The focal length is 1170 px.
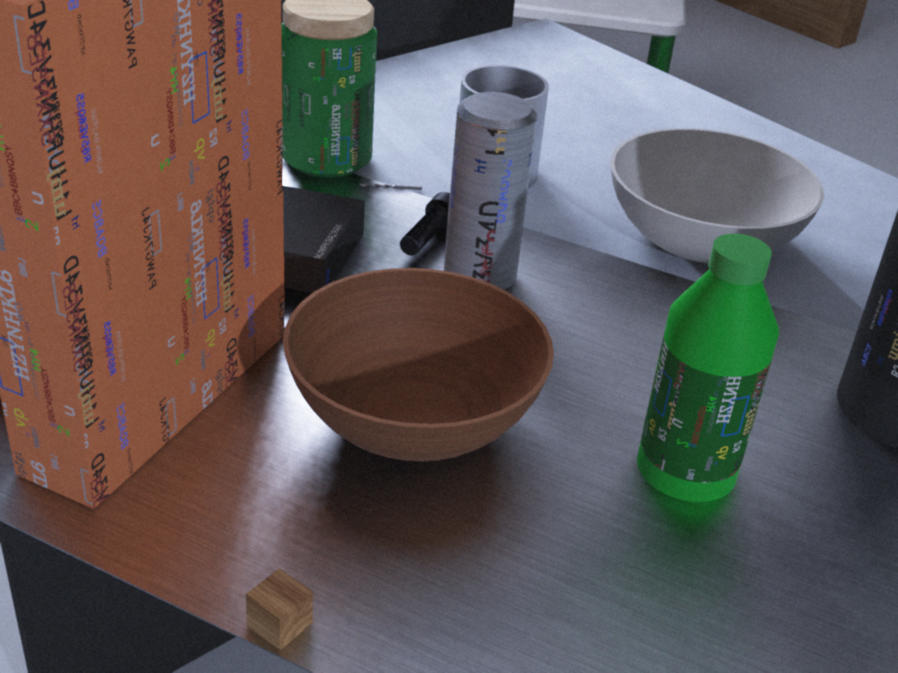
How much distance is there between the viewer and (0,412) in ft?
2.258

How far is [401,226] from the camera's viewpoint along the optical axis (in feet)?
2.944

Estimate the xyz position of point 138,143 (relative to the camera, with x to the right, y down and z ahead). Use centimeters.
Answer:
(-15.0, -9.3, 56.4)

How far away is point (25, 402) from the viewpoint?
60.7 centimetres

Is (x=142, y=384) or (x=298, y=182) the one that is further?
(x=298, y=182)

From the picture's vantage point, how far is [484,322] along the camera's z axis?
73.6 cm

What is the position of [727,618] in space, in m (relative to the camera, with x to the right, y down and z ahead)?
(0.143, 0.144, 0.599)

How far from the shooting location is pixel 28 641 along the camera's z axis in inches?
52.12

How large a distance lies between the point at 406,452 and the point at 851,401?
0.295 metres

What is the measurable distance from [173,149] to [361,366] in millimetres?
199

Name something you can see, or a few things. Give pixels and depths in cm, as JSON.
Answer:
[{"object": "bowl", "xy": [712, 189], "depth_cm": 95.3}, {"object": "block", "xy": [279, 609], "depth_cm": 55.3}]

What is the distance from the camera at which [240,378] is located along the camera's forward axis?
73.1cm

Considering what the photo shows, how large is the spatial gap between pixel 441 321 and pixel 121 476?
22.1 centimetres

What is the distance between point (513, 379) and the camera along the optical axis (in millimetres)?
711

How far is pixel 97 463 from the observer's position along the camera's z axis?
61.8cm

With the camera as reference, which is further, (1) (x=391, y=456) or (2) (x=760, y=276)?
(1) (x=391, y=456)

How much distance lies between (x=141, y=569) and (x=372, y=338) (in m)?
0.214

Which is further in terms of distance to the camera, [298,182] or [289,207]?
[298,182]
